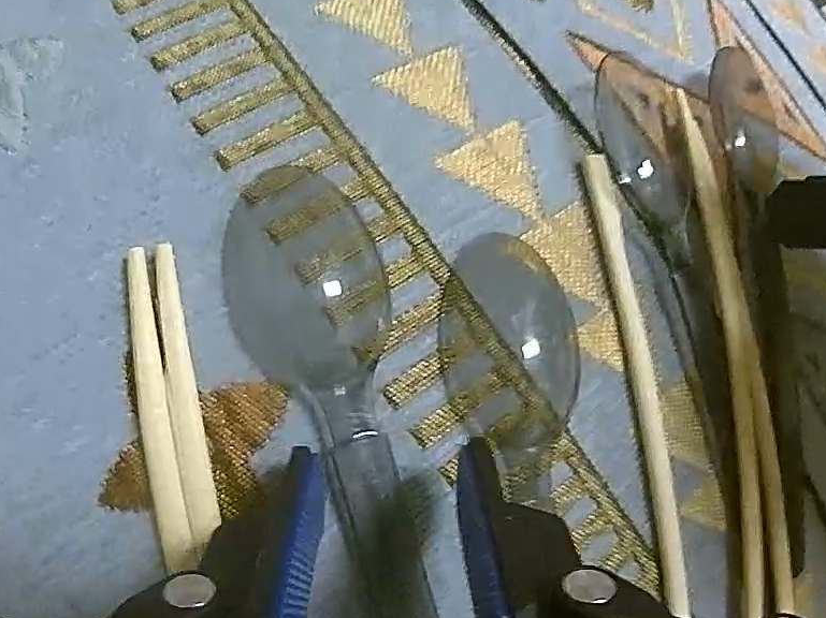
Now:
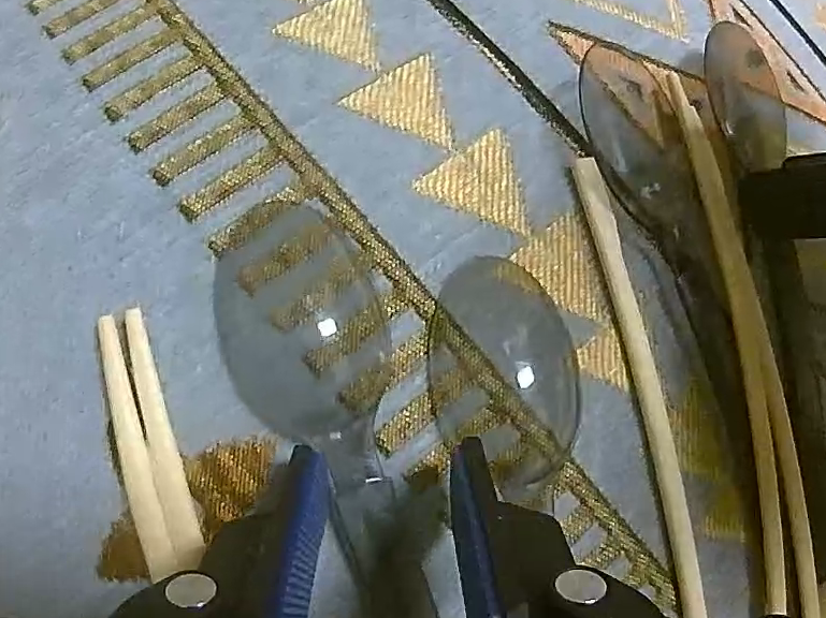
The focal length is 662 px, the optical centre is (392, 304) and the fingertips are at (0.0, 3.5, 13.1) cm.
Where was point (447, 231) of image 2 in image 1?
[464, 206]
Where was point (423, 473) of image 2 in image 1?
[428, 429]
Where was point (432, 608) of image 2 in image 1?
[425, 569]
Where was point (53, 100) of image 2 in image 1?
[100, 46]
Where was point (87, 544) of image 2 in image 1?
[94, 471]
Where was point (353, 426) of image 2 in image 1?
[363, 379]
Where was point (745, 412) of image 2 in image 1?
[731, 408]
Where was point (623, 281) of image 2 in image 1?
[623, 271]
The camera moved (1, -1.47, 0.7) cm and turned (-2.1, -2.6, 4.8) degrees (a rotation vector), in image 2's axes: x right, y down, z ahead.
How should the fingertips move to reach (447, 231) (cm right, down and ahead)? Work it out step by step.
Same point in image 1: (464, 206)
Lens distortion: small
Without the rotation = (464, 206) rotated by (2.1, 2.6, -4.8) degrees = (485, 173)
Parallax in y = 173 - 231 = -58 px
Pixels from centre = 173 - 304 = -131 px
Depth = (focal length * move down - pixels from centre * move ahead) / parallax = (662 * (-1.47) - (-131) * 0.7) / (-58) = (-973.14 - (-91.7)) / (-58) = -881.44 / (-58) = 15.2 cm
Right of the camera = (x - centre x) * depth / focal length = (447 - 392) * 15.2 / 662 = 1.3 cm
Down from the camera = (y - centre y) * depth / focal length = (231 - 304) * 15.2 / 662 = -1.7 cm
From the fingertips = (right, down, depth) - fingertips = (1.3, -1.7, 15.2) - (0.0, 3.5, 13.1) = (1.3, -5.2, 2.1) cm
Between the fingers? no
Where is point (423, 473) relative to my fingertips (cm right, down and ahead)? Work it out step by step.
Same point in image 1: (428, 429)
Lens distortion: small
Without the rotation = (428, 429) rotated by (2.1, 2.6, -4.8) degrees = (467, 400)
Parallax in y = 400 - 473 = -73 px
Pixels from centre = 400 - 304 = 96 px
Depth = (focal length * move down - pixels from centre * move ahead) / parallax = (662 * (-1.47) - 96 * 0.7) / (-73) = (-973.14 - 67.2) / (-73) = -1040.34 / (-73) = 14.3 cm
Right of the camera = (x - centre x) * depth / focal length = (423 - 392) * 14.3 / 662 = 0.7 cm
Down from the camera = (y - centre y) * depth / focal length = (473 - 304) * 14.3 / 662 = 3.7 cm
From the fingertips = (right, down, depth) - fingertips = (0.7, 3.7, 14.3) - (0.0, 3.5, 13.1) = (0.7, 0.2, 1.2) cm
Between the fingers? maybe
